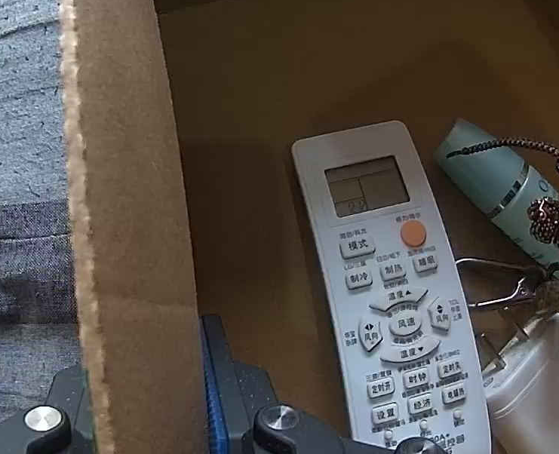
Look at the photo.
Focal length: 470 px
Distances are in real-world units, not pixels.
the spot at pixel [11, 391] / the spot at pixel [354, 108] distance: 17.8 cm
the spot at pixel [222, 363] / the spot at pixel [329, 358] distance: 7.1 cm
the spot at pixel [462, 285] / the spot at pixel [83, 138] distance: 14.1 cm
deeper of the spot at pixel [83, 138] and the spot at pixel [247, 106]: the spot at pixel [247, 106]
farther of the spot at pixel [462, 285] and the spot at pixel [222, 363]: the spot at pixel [462, 285]
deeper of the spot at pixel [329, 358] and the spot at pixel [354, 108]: the spot at pixel [354, 108]
